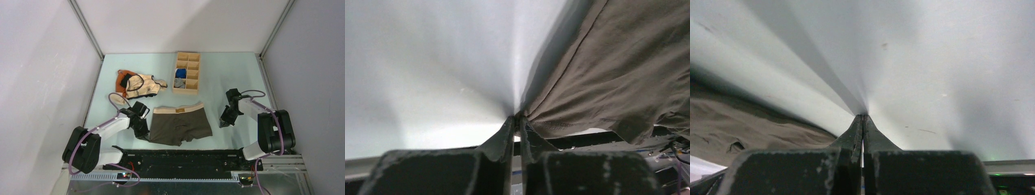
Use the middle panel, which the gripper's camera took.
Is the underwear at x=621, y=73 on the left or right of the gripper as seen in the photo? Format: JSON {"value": "right"}
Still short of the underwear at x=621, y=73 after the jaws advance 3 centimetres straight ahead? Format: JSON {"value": false}
